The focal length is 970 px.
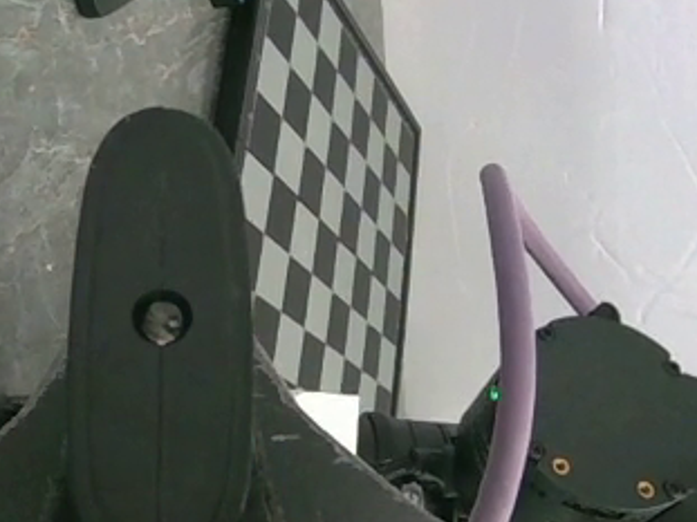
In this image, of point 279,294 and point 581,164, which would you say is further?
point 581,164

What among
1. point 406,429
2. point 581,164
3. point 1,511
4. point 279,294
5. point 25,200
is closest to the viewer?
point 1,511

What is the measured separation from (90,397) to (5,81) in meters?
0.33

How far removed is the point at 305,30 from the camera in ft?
1.99

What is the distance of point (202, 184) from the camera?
80mm

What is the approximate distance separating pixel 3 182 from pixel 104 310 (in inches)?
12.61

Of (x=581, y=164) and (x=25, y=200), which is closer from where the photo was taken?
(x=25, y=200)

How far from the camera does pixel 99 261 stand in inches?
3.02

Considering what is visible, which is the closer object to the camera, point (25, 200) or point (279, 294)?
point (25, 200)

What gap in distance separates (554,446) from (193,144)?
0.21 m

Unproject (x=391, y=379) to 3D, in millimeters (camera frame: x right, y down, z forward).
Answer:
(28, 89, 753)

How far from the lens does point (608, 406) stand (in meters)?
0.28

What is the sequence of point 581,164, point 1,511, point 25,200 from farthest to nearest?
point 581,164 → point 25,200 → point 1,511

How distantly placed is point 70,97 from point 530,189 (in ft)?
1.62

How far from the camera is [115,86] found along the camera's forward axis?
17.51 inches

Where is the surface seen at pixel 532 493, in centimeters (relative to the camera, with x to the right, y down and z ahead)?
(4.7, 6.2, 27.3)

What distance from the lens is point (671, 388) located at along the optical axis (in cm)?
28.6

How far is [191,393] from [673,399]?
0.765ft

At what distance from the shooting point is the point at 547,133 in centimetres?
81.7

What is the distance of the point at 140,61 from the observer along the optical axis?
0.46m

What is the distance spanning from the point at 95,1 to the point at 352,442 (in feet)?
0.73

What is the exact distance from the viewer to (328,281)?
25.04 inches

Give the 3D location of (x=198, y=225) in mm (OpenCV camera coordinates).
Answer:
(-13, -3, 79)
